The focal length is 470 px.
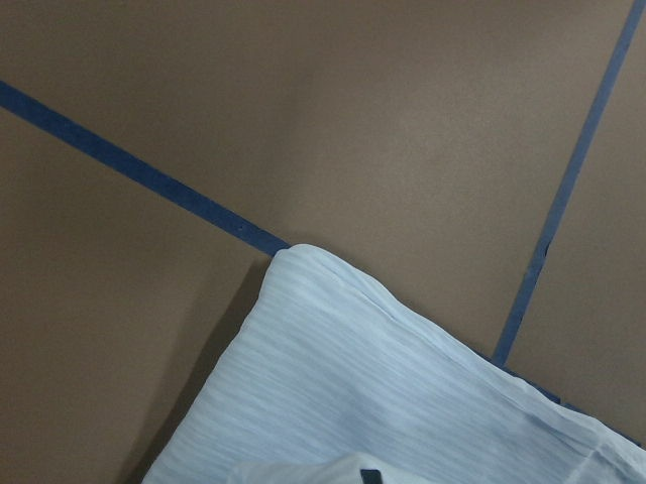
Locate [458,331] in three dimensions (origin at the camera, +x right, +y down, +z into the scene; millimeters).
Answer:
(75, 48, 259)

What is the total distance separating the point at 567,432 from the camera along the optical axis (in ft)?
0.879

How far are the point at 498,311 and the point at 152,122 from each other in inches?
8.15

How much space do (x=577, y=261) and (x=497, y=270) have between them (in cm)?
6.1

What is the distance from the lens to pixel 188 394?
0.704 ft

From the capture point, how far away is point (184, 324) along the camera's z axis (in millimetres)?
215

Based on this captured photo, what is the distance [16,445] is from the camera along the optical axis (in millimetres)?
192

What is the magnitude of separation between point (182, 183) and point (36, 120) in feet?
0.211

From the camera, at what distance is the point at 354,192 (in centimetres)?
24.0

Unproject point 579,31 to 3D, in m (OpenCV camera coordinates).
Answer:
(0.164, -0.137, 0.299)

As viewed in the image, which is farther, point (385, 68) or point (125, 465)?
point (385, 68)

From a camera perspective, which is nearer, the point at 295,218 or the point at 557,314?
the point at 295,218

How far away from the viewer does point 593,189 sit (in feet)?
0.977

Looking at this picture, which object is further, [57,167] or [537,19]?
[537,19]

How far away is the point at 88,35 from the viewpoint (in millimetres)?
206

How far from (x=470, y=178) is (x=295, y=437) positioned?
16.6 cm

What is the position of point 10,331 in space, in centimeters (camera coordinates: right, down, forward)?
(-13.0, 3.6, 19.4)

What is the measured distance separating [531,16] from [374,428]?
0.852ft

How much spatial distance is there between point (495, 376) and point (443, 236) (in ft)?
0.263

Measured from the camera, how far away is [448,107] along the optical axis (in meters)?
0.264

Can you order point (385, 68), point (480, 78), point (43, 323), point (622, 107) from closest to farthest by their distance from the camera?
point (43, 323), point (385, 68), point (480, 78), point (622, 107)

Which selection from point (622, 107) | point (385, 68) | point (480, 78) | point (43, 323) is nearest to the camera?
point (43, 323)

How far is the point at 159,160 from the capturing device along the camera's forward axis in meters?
0.213
